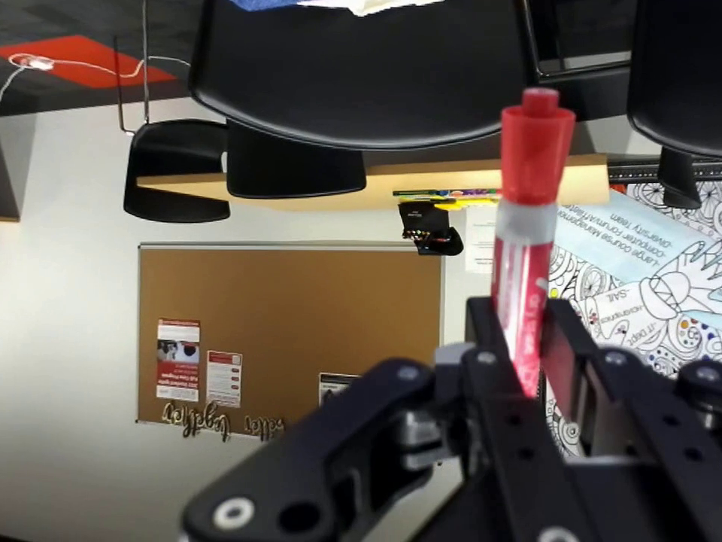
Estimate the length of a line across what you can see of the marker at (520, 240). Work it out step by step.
True size ≈ 1.6 cm
Opposite edges: (494, 237), (553, 245)
Size in the image = sqrt((553 - 494)^2 + (245 - 237)^2) = 60 px
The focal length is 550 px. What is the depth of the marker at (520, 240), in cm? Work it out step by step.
Depth = focal length * true size / size in the image = 550 * 1.6 / 60 = 14.7 cm
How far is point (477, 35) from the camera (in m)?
0.771
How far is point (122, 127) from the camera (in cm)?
286.0
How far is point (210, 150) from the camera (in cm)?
227.6
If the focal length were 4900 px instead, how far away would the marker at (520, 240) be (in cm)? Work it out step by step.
Depth = focal length * true size / size in the image = 4900 * 1.6 / 60 = 130.7 cm
